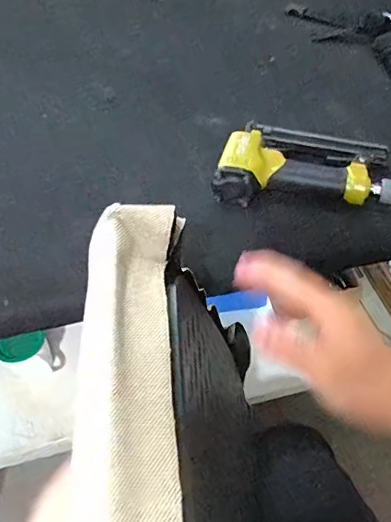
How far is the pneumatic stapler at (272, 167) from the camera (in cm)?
56.8
